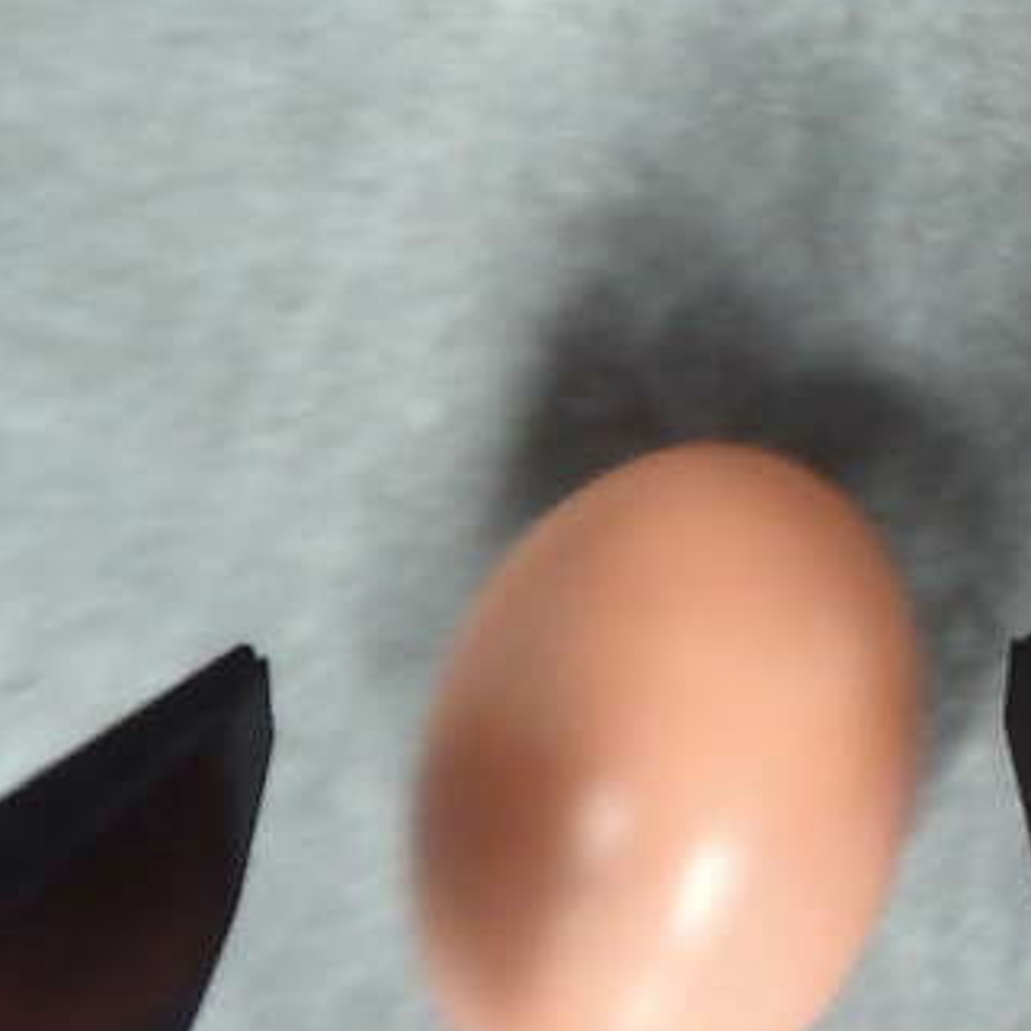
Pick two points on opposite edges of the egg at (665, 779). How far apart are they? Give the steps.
Actual size: about 4.2 cm
Edges: (421, 779), (914, 779)
Size in pixels = 914 - 421 = 493 px
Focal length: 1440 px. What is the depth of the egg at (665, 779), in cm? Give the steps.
Depth = focal length * actual size / size in pixels = 1440 * 4.2 / 493 = 12.3 cm
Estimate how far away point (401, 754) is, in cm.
15.6
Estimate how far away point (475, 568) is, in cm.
15.5
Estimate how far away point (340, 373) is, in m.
0.158
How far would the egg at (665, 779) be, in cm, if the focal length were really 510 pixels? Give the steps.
Depth = focal length * actual size / size in pixels = 510 * 4.2 / 493 = 4.3 cm
